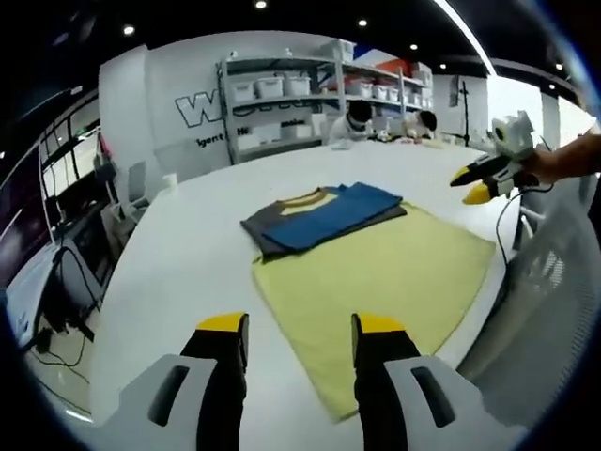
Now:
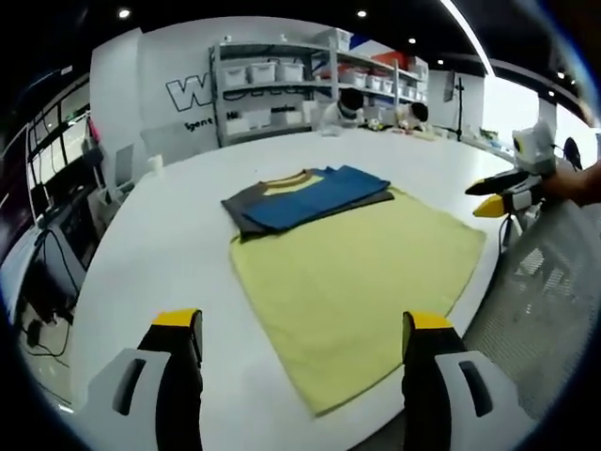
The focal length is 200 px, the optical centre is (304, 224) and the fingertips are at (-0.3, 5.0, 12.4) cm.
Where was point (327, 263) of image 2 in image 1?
[346, 280]
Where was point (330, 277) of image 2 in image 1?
[349, 294]
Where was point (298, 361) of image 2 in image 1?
[321, 371]
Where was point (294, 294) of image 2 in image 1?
[316, 310]
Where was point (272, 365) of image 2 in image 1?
[298, 375]
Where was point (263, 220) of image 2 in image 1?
[283, 240]
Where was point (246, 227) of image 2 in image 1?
[267, 248]
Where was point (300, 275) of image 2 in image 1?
[322, 293]
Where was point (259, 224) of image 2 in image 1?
[280, 244]
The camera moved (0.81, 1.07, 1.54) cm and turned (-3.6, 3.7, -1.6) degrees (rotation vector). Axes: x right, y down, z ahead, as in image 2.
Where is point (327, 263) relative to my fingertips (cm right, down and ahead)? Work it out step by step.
In image 1: (346, 280)
Lens distortion: small
Without the rotation = (346, 280) rotated by (3.6, -3.7, 1.6) degrees = (331, 267)
Shift in x = 331 - 327 = 4 px, too small to triangulate
Estimated depth ≈ 23.7 cm
Right of the camera = (x - centre x) * depth / focal length = (327 - 304) * 23.7 / 200 = 2.7 cm
Down from the camera = (y - centre y) * depth / focal length = (263 - 224) * 23.7 / 200 = 4.6 cm
Offset = (right, down, depth) - fingertips = (2.7, 4.6, 23.7) - (-0.3, 5.0, 12.4) = (3.0, -0.4, 11.3) cm
Between the fingers? no
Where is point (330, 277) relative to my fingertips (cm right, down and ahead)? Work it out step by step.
In image 1: (349, 294)
Lens distortion: small
Without the rotation = (349, 294) rotated by (3.6, -3.7, 1.6) degrees = (333, 280)
Shift in x = 333 - 330 = 3 px, too small to triangulate
Estimated depth ≈ 21.9 cm
Right of the camera ≈ 2.9 cm
Down from the camera ≈ 6.0 cm
Offset = (right, down, depth) - fingertips = (2.9, 6.0, 21.9) - (-0.3, 5.0, 12.4) = (3.2, 1.0, 9.5) cm
Between the fingers? no
